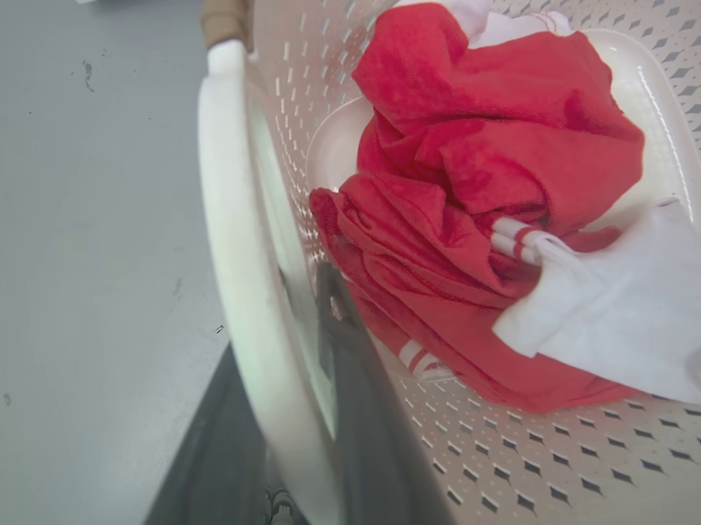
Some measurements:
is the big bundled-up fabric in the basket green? no, the big bundled-up fabric is red.
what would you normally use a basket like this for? it's normally used for holding or carrying laundry.
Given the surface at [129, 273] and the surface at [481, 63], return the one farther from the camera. The surface at [129, 273]
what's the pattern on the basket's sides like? rows of small diamond-shaped holes
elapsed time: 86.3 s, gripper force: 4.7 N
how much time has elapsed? 86.3 seconds have elapsed.
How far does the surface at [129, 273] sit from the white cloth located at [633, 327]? 46.4 cm
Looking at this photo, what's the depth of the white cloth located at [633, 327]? 20.4 cm
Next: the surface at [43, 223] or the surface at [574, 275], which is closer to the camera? The surface at [574, 275]
